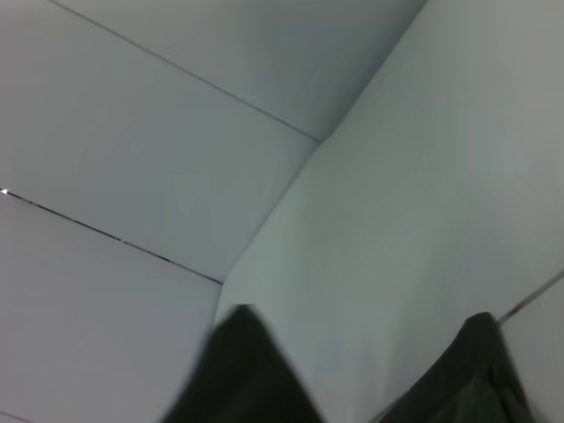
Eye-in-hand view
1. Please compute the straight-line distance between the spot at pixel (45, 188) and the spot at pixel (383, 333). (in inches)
30.9 in
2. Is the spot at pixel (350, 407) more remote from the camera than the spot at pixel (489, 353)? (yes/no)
yes
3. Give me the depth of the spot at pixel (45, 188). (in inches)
44.9 in
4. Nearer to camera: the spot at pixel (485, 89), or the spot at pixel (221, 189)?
the spot at pixel (485, 89)
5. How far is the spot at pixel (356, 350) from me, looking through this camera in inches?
23.7 in
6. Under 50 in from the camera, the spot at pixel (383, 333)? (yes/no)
yes
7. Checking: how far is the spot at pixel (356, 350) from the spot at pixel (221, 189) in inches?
23.4 in
